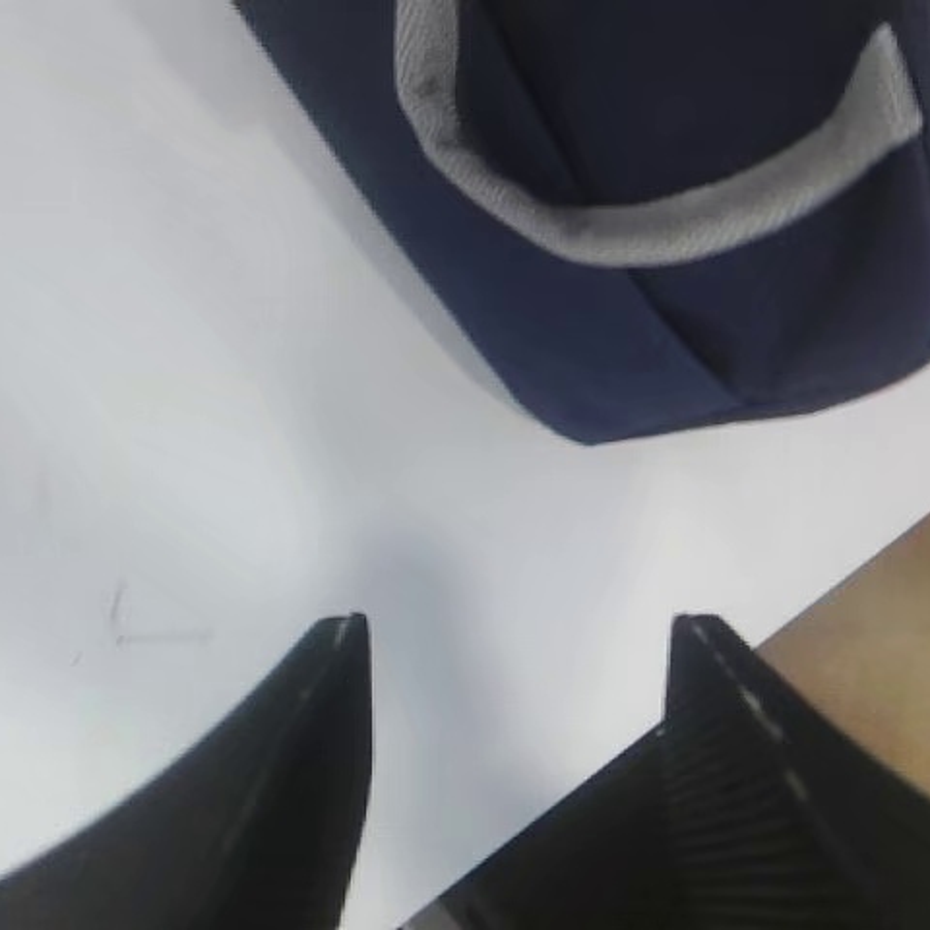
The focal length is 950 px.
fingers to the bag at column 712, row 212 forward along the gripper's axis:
0.122 metres
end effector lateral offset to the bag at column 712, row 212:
right 0.044 metres
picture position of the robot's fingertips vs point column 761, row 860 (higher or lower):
higher
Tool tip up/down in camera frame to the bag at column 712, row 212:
up
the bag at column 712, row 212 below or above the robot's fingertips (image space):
above
